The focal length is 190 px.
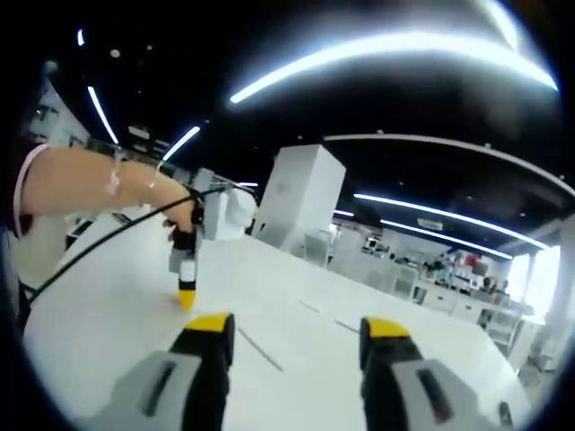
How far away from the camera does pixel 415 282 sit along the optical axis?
5.575 feet

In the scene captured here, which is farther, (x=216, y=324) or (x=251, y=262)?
(x=251, y=262)

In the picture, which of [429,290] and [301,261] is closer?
[301,261]

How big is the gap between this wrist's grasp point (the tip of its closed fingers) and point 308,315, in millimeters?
290

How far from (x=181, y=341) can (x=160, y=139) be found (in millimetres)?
6851

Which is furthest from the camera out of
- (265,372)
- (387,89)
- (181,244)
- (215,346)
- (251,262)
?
(387,89)

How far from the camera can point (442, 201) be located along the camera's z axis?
147.68 inches

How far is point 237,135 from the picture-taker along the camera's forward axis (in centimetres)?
403.6

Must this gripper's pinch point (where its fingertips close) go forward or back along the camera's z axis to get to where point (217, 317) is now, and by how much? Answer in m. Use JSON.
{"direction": "back", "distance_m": 0.033}

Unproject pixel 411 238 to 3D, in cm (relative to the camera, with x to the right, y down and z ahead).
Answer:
(350.5, 30.3, 482.5)

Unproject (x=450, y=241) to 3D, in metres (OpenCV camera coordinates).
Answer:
(4.533, 0.373, 4.073)

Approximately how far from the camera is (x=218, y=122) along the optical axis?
11.779 feet

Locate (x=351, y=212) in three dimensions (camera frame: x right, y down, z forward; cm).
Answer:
(176.2, -47.9, 553.9)

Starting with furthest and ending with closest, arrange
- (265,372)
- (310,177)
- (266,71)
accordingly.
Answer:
(310,177), (266,71), (265,372)

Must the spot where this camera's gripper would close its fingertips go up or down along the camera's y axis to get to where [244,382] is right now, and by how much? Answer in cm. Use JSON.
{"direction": "down", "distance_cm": 10.7}

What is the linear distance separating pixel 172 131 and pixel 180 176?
1.547 metres

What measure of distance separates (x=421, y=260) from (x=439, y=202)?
1.714m

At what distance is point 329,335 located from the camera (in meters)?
0.310

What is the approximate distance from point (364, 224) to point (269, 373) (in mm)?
5941

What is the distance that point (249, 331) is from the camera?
253 millimetres

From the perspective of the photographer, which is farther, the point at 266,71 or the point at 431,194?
the point at 431,194

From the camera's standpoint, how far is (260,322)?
29.3 centimetres

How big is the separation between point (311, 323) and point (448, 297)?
2.392 m

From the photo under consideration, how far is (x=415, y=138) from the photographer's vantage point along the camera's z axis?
7.289 ft

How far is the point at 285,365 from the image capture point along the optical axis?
0.648ft

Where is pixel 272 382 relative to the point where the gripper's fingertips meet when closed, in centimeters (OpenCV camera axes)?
(-3.4, 11.6, 3.1)

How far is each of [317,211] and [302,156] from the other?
1186 millimetres
